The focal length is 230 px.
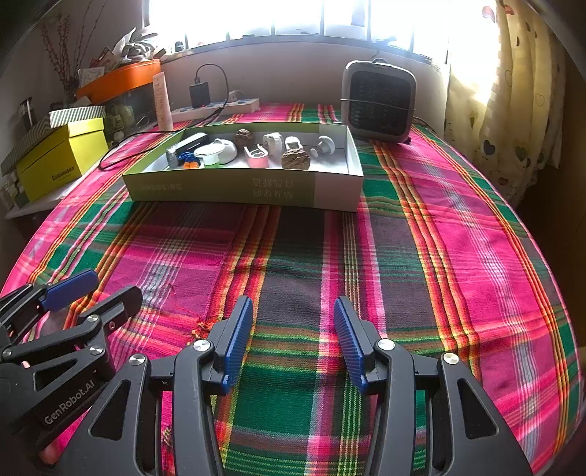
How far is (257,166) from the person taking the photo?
230 millimetres

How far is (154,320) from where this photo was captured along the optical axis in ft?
0.384

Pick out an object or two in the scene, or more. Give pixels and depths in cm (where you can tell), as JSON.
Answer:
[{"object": "curtain", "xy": [512, 91]}, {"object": "orange tray", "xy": [121, 78]}, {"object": "grey fan heater", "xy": [379, 101], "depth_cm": 27.0}, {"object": "white round lid", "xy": [210, 150], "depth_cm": 21.0}, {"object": "pink tape holder", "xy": [256, 157], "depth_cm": 22.4}]

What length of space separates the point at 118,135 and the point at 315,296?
2.284 feet

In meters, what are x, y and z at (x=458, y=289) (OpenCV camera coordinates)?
(0.122, 0.032, 0.129)

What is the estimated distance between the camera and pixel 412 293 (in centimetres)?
13.0

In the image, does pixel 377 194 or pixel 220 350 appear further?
pixel 377 194

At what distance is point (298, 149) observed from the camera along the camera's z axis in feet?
0.711

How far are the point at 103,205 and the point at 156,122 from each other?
1.563 feet

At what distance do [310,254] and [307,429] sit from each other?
0.111 m

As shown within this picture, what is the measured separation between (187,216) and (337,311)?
153 mm

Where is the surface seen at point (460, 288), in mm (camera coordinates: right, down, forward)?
(125, 32, 129)

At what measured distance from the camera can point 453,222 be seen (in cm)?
18.0

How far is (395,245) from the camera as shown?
0.161 m

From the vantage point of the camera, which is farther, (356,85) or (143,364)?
(356,85)

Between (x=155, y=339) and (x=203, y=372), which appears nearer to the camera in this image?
(x=203, y=372)

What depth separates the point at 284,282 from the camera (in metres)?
0.139

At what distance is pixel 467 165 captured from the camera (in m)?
0.296
